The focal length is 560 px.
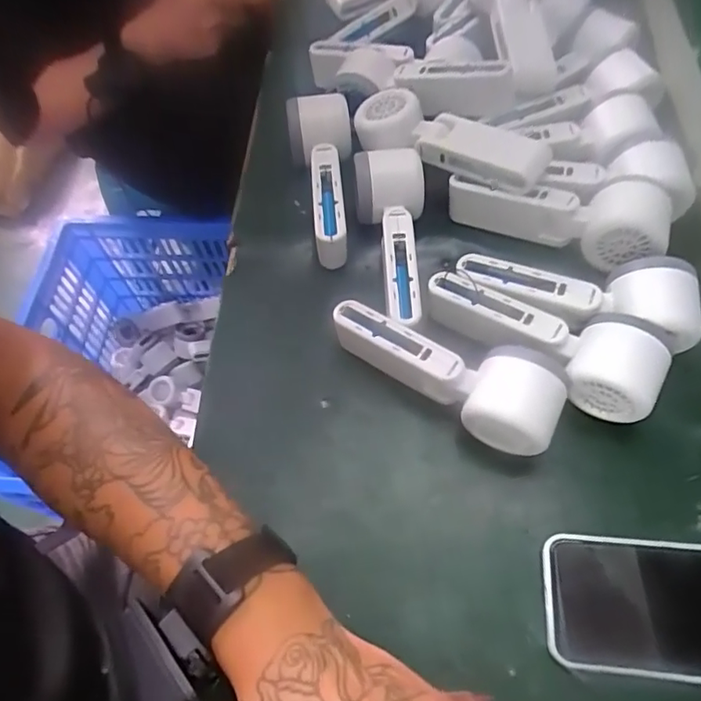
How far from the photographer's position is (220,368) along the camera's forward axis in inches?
17.39

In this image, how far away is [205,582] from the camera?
0.28 m

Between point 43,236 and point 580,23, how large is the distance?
4.221ft

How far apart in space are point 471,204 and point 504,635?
1.023ft

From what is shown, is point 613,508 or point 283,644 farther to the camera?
point 613,508

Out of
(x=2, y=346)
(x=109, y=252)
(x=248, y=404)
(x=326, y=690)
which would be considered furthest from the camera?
(x=109, y=252)

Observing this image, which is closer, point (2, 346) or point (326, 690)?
point (326, 690)

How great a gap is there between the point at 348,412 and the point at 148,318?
73.8 cm

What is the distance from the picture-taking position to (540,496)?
36.4cm

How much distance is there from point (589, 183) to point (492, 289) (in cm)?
12.6

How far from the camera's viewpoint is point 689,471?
368 millimetres

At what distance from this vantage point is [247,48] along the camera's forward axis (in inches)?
27.08

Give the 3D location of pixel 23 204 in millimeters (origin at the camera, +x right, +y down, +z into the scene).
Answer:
(-798, -357, 1367)

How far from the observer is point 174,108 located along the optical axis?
3.255ft

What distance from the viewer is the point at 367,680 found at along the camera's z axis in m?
0.26

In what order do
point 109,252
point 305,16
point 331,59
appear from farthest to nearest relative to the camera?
point 109,252
point 305,16
point 331,59

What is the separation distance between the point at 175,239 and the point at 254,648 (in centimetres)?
75.6

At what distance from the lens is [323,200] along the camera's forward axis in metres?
0.46

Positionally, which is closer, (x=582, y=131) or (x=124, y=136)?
(x=582, y=131)

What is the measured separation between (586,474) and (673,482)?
0.06 meters

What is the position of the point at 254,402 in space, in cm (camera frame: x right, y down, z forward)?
(-7.3, 4.0, 42.7)

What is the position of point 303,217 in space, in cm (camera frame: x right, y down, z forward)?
(-4.1, -11.5, 48.5)

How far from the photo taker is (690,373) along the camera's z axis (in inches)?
15.21
